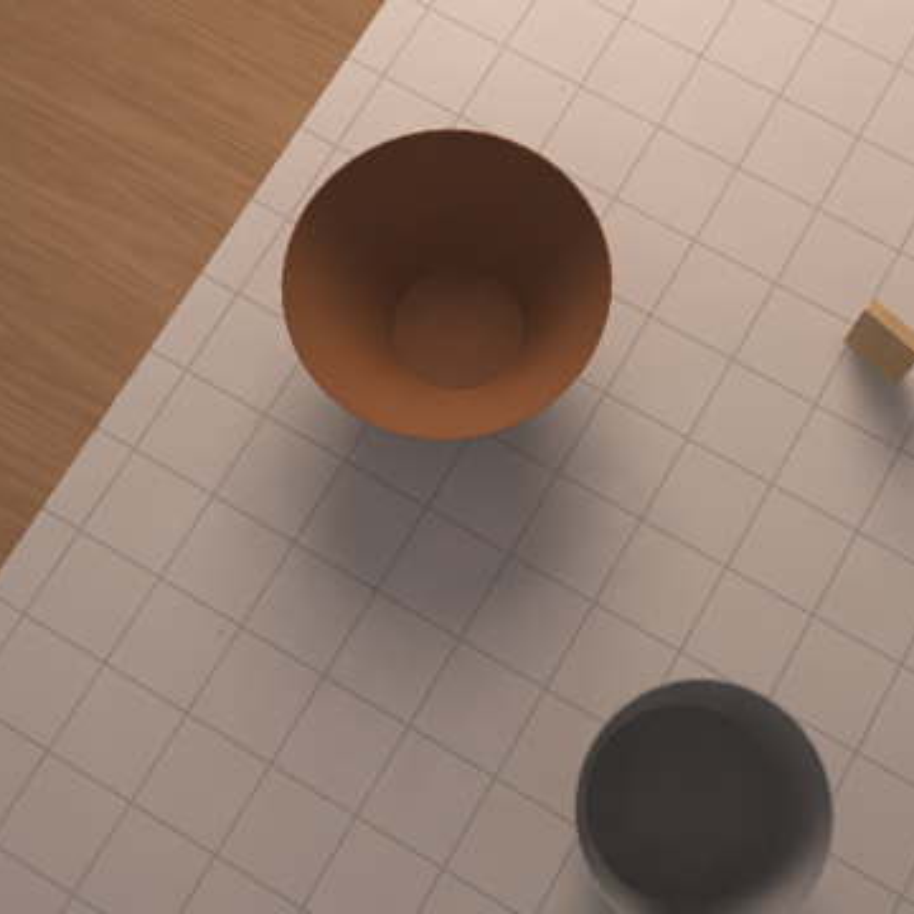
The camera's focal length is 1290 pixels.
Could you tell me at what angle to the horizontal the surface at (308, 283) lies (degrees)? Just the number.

59

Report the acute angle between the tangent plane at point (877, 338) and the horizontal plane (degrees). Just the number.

89

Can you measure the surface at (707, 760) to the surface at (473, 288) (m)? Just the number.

0.284

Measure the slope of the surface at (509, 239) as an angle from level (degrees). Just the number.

57

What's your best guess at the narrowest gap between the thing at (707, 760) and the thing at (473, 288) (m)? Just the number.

0.142

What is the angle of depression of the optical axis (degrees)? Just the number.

76

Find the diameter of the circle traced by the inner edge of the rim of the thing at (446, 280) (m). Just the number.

0.163

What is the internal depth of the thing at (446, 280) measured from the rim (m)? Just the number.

0.074

